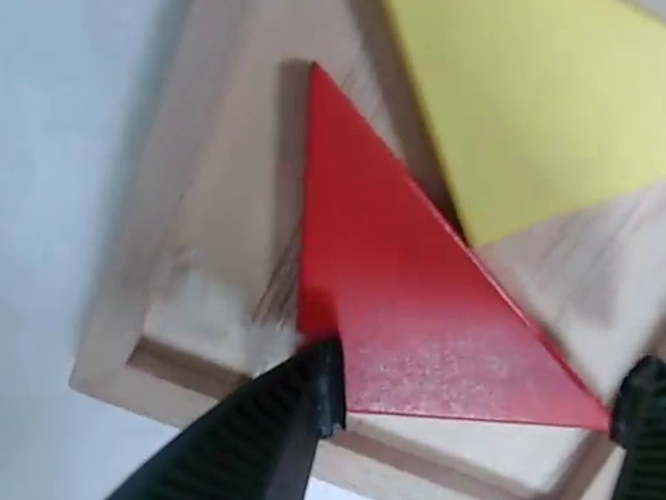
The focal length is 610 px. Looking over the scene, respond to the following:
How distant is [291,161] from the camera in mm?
126

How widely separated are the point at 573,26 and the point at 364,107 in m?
0.04

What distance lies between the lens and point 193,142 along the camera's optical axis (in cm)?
12.3

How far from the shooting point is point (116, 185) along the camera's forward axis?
0.13 meters

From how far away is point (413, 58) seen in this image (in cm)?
11.2

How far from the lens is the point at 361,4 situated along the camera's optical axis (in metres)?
0.12

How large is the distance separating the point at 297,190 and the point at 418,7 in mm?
43

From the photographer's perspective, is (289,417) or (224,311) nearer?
(289,417)

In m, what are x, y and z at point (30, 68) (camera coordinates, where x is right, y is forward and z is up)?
(-0.061, 0.126, 0.037)

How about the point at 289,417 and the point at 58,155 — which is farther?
the point at 58,155

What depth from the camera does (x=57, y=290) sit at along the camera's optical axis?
0.461ft

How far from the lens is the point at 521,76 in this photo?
11.2 centimetres

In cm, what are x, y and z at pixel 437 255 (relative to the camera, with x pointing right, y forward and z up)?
(2.2, 12.6, -0.1)

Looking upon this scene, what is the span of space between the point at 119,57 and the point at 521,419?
0.11m

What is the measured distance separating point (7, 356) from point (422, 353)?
0.10 metres

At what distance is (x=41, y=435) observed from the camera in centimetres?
15.2

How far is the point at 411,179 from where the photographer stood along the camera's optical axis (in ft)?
0.40

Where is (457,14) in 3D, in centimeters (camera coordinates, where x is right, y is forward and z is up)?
(2.2, 11.0, 4.2)

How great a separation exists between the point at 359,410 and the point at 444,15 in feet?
0.27

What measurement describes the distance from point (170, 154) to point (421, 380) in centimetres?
7.1
